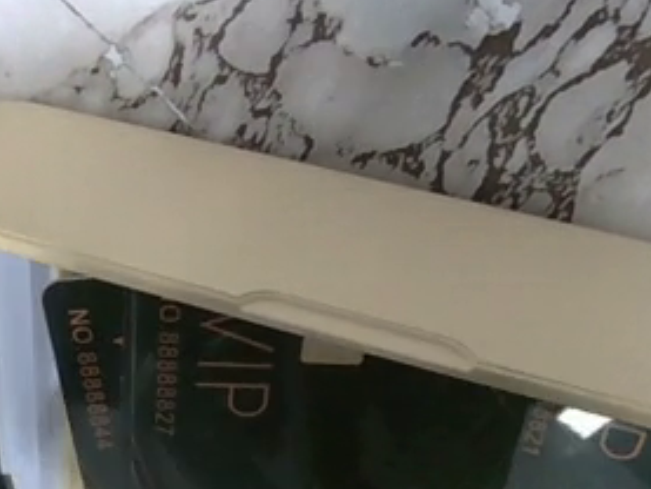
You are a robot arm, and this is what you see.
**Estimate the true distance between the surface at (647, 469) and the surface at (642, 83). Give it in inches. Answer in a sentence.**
Going straight from the surface at (647, 469) to the surface at (642, 83) covers 2 inches.

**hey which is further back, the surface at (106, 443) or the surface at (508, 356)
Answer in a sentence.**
Between the surface at (106, 443) and the surface at (508, 356), the more distant from the lens is the surface at (106, 443).

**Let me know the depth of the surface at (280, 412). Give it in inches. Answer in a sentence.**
In this image, the depth of the surface at (280, 412) is roughly 6 inches.

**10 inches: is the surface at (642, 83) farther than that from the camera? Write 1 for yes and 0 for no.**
0

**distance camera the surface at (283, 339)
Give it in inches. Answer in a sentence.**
Looking through the camera, the surface at (283, 339) is about 5 inches away.

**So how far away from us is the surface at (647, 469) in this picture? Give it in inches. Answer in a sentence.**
The surface at (647, 469) appears at a camera distance of 5 inches.

